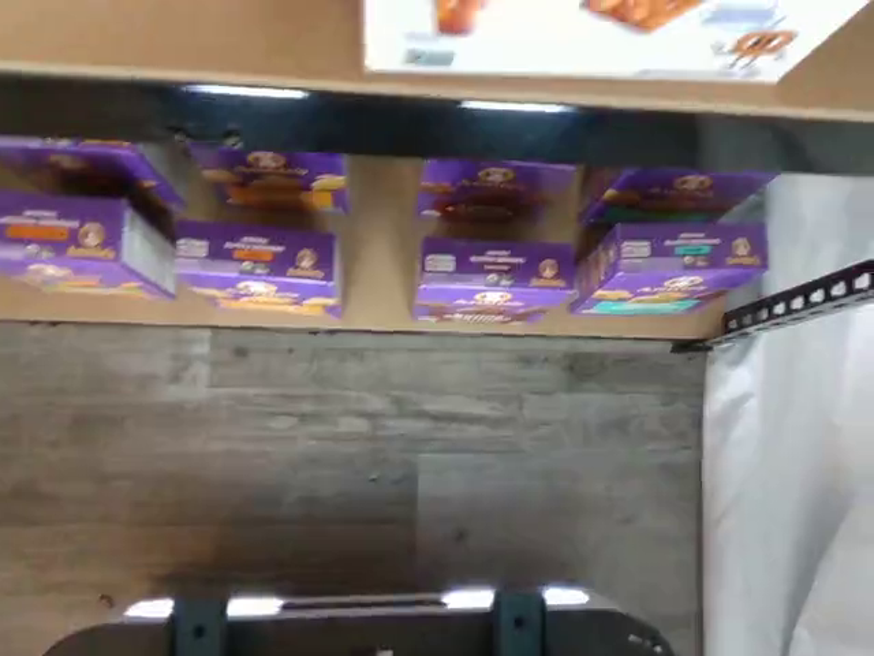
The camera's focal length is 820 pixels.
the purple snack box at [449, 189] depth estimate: 32 in.
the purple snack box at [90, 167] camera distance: 30 in.
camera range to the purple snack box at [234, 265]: 28 in.
